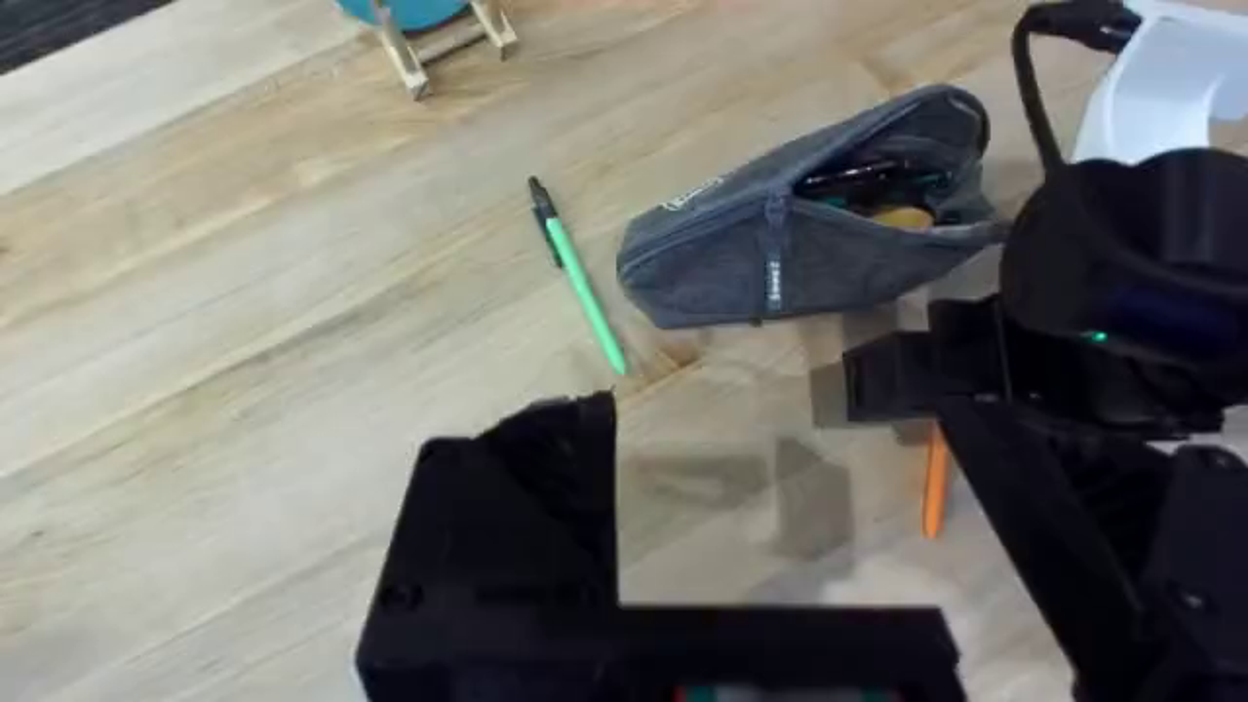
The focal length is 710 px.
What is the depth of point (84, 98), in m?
0.495
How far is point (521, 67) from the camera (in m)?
0.503
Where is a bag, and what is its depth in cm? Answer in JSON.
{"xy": [743, 252], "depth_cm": 40.6}
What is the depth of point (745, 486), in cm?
44.2
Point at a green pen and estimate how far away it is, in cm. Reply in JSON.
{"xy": [543, 205], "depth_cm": 47.0}
